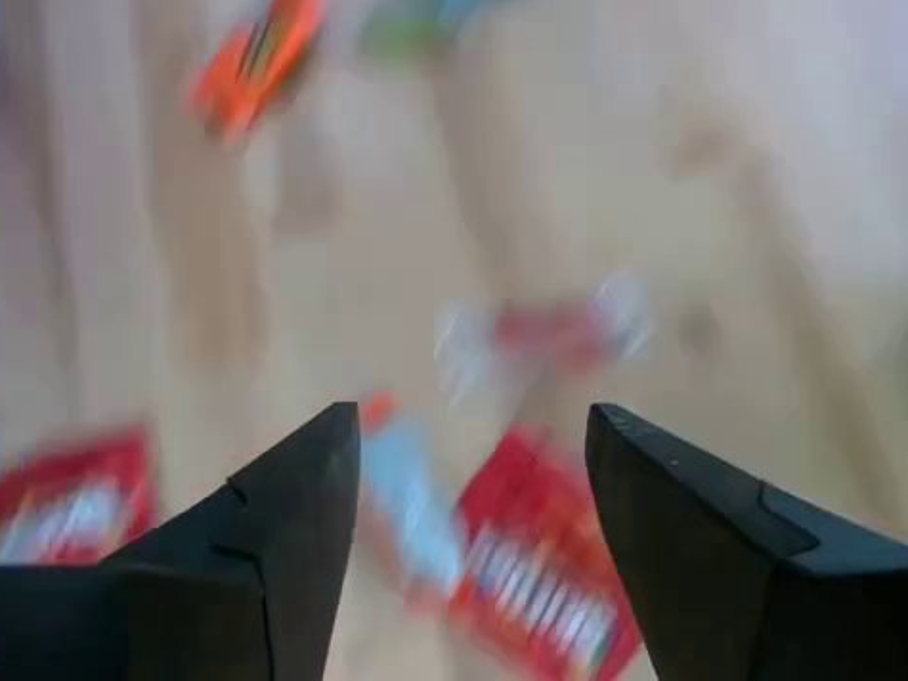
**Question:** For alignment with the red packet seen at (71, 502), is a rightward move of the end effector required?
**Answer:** no

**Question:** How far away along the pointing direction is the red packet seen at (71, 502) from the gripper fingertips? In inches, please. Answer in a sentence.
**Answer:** Only counting the approach direction, the red packet seen at (71, 502) is forward of the fingertip plane by 4.3 inches.

